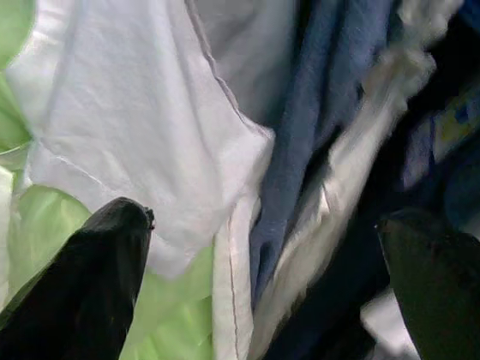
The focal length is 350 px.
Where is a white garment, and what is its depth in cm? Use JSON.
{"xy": [141, 124], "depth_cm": 18.7}
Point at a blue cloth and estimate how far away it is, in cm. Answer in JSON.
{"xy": [346, 33], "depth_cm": 17.7}
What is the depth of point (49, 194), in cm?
23.0
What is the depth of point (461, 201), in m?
0.22
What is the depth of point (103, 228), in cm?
7.7
